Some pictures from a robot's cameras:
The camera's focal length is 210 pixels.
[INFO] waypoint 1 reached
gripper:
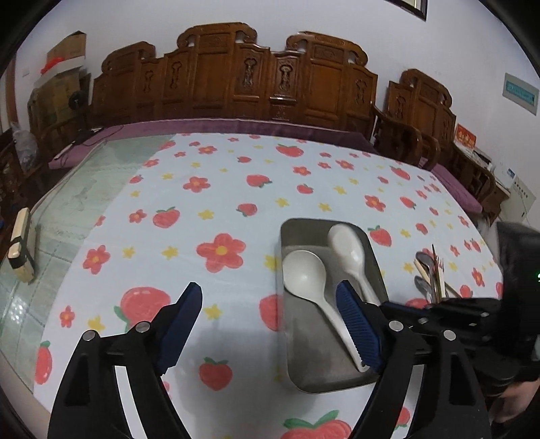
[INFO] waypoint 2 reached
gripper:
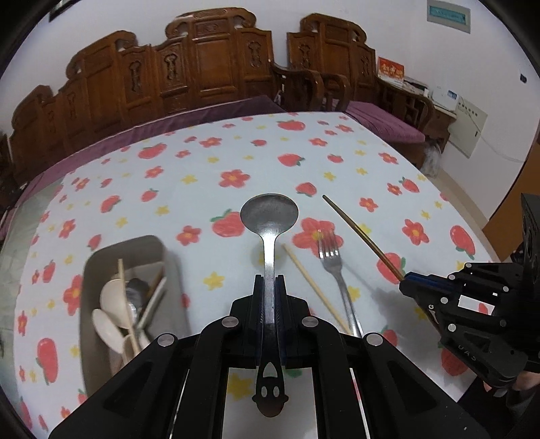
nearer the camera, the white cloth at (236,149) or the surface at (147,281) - the surface at (147,281)
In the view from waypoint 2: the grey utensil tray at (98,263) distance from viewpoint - 0.194 m
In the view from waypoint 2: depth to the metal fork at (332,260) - 0.255 m
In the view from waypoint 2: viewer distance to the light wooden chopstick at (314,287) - 0.234 m
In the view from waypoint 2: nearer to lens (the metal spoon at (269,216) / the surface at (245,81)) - the metal spoon at (269,216)
